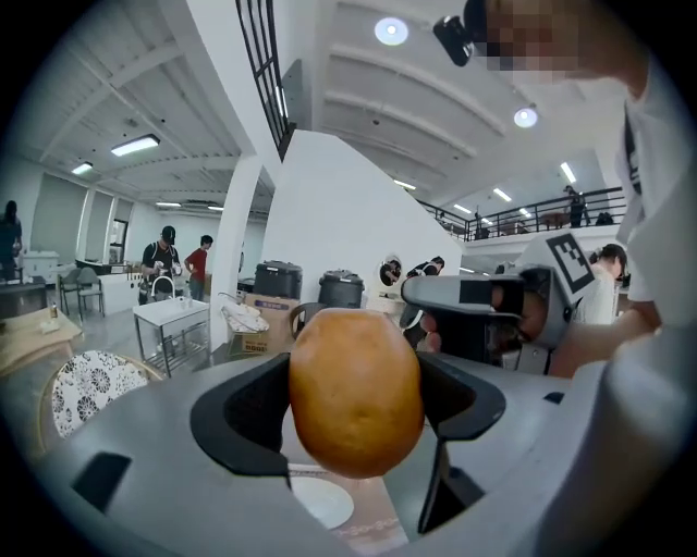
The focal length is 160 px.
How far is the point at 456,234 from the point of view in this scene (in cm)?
510.4

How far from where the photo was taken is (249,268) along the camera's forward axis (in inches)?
177.14

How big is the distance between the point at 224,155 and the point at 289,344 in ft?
8.94

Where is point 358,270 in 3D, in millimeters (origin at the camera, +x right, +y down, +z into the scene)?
(115, -94, 2650)

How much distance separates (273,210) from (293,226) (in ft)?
1.36

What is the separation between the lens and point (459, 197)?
585.3 cm

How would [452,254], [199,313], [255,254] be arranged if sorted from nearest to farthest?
1. [199,313]
2. [452,254]
3. [255,254]

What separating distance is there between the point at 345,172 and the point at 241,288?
8.928 feet

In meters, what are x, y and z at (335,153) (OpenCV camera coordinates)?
(-0.269, -2.092, 2.423)

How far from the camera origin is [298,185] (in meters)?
2.35

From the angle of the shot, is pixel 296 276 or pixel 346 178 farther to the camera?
pixel 346 178

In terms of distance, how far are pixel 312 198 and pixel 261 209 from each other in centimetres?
263.9

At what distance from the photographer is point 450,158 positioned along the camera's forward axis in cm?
460.7

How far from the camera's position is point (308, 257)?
8.056 ft

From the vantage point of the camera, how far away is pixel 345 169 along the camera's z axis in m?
2.48

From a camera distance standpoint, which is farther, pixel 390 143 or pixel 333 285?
pixel 390 143

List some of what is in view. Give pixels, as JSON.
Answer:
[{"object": "food", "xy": [356, 392]}]

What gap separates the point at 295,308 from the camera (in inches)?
63.04
